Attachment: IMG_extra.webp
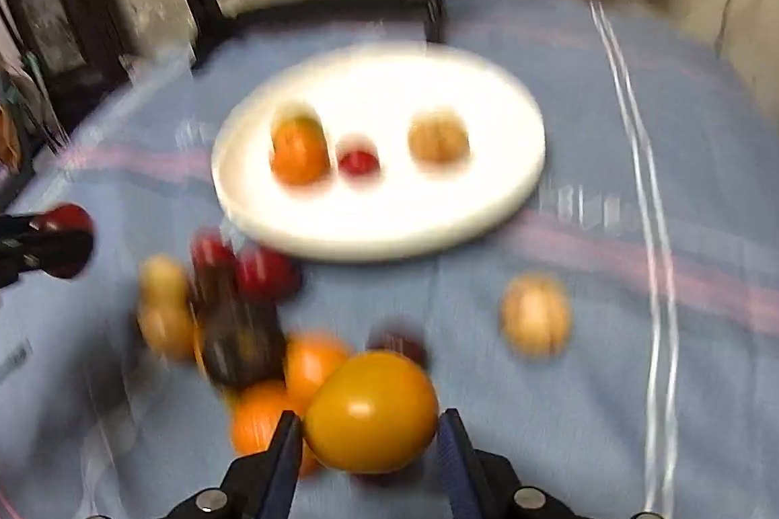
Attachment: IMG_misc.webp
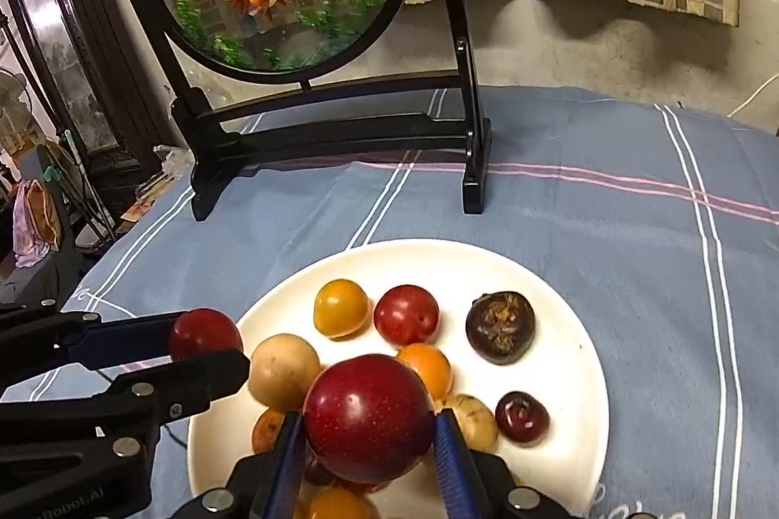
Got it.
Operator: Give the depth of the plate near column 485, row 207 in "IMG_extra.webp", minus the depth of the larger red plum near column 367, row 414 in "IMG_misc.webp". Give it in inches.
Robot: 5.2 inches
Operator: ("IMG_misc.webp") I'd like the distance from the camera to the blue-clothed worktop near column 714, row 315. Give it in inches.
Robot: 8.5 inches
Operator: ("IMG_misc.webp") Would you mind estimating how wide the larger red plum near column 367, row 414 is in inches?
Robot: 1.4 inches
